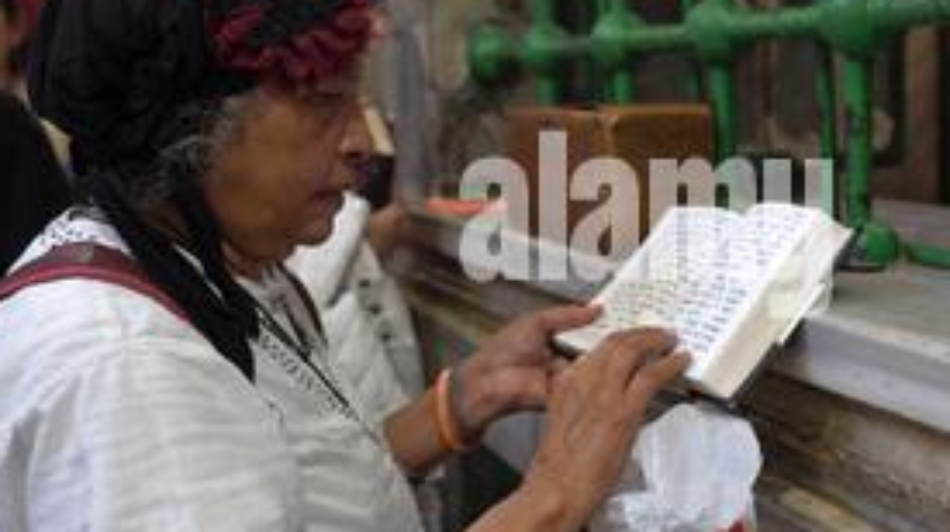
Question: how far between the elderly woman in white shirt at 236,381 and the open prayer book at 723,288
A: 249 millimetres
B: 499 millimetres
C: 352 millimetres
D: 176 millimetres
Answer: C

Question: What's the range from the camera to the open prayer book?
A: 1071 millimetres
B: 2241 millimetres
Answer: A

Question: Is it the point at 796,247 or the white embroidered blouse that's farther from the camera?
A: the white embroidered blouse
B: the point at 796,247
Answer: B

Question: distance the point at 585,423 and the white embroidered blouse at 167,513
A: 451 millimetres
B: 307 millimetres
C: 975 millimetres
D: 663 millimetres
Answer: B

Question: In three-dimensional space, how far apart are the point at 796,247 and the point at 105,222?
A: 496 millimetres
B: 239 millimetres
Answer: A

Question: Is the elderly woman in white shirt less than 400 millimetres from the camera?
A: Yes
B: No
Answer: B

